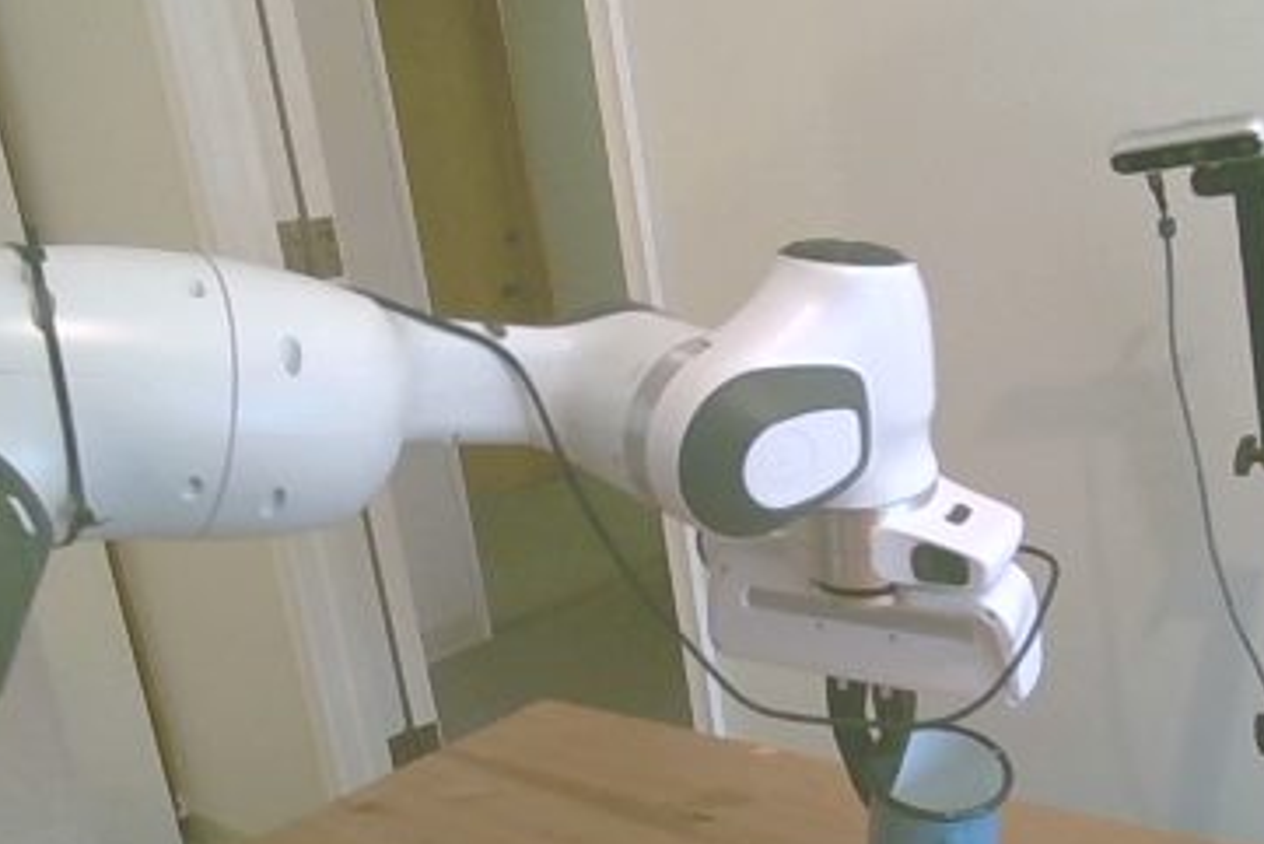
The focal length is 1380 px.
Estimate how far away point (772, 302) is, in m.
0.670
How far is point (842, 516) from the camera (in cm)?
72.4
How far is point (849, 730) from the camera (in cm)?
82.9
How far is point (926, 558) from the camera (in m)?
0.723
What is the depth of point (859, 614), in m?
0.782
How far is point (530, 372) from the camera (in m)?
0.693
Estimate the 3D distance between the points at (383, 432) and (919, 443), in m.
0.306
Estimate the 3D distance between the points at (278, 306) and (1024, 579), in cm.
42.2
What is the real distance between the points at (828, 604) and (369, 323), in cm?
35.0
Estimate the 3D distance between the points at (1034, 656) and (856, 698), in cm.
11.6
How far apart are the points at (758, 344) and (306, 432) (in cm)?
23.6
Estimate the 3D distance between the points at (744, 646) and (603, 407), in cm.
20.4
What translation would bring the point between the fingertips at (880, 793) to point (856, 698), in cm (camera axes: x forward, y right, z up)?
-3.9, -1.8, 6.3
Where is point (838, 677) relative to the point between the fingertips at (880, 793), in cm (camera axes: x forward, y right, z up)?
-4.0, -2.9, 7.5
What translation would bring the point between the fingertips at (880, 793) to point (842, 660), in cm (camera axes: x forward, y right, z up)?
-5.6, -2.8, 8.7
